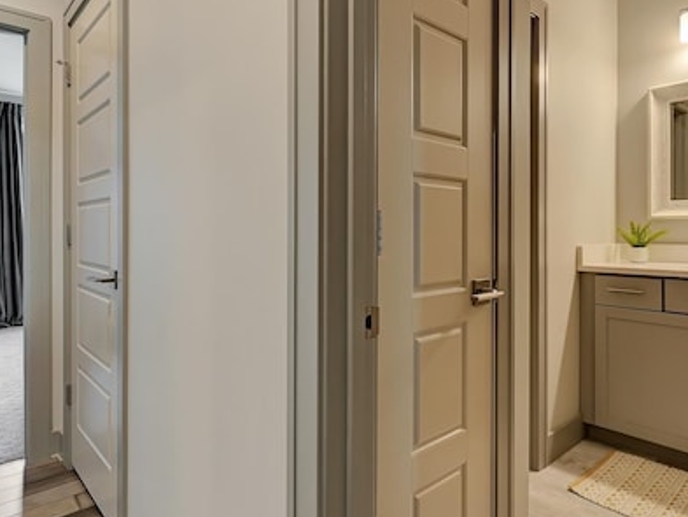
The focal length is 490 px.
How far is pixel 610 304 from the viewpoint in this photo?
2534mm

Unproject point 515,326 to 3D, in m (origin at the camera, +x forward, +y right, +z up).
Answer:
(1.42, 0.49, -0.20)

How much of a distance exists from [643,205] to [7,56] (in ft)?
17.4

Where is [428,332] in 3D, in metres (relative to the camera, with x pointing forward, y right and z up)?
(1.17, 0.20, -0.17)

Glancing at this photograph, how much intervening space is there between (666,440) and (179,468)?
224 cm

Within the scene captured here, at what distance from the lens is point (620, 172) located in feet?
9.55

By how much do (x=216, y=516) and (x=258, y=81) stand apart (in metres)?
0.98

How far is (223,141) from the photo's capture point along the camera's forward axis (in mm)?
1114

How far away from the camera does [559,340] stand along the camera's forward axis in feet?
8.21

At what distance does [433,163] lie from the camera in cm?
116

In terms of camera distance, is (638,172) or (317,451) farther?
(638,172)

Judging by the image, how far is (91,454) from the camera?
2.04m

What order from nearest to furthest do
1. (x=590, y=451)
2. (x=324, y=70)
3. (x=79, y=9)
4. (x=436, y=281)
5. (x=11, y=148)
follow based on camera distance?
(x=324, y=70) < (x=436, y=281) < (x=79, y=9) < (x=590, y=451) < (x=11, y=148)

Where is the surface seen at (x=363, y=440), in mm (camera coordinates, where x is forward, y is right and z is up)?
(886, 34, -326)

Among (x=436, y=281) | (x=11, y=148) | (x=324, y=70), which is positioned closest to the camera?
(x=324, y=70)

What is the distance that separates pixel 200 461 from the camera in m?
1.22

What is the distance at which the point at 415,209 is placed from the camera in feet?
3.71

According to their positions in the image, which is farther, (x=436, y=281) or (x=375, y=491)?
(x=436, y=281)

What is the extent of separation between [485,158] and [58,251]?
6.80 ft

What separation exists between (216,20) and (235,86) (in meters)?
0.20

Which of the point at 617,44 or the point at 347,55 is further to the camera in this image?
the point at 617,44

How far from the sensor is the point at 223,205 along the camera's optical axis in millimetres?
1117

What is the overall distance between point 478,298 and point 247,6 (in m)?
0.88
